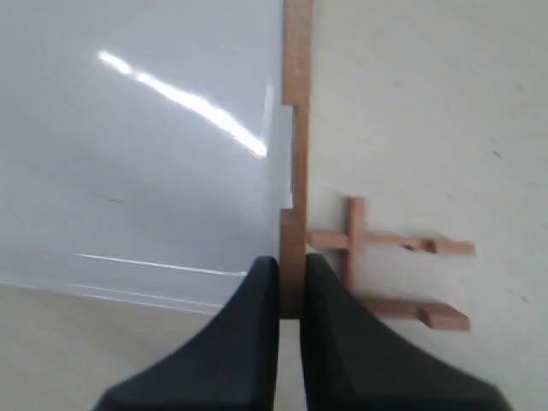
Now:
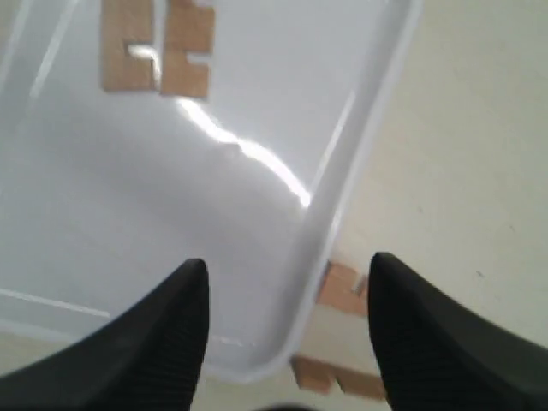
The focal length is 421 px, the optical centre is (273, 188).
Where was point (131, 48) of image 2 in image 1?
out of view
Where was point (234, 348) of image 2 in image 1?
[218, 270]
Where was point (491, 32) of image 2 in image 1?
out of view
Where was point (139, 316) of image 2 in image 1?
on the gripper
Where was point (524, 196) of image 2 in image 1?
[536, 41]
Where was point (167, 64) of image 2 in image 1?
out of view
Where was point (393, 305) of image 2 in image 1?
on the gripper
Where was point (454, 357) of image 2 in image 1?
on the gripper
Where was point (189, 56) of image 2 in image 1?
out of view
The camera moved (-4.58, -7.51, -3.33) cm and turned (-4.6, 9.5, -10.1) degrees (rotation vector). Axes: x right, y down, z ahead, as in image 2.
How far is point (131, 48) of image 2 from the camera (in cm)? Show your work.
In image 1: out of view, so can't triangulate
Estimated depth ~ 21.9 cm
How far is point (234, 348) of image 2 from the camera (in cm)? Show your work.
In image 1: (218, 270)
Lens distortion: small
Corrected for the turn = (218, 270) rotated by (4.6, -9.5, 10.1) degrees = (135, 221)
Parallax in y = 221 - 348 = -127 px
Pixels from centre = 221 - 188 = 33 px
Depth = (focal length * move down - pixels from centre * move ahead) / parallax = (421 * (-7.51) - 33 * (-3.33)) / (-127) = (-3161.71 - (-109.89)) / (-127) = -3051.82 / (-127) = 24.0 cm
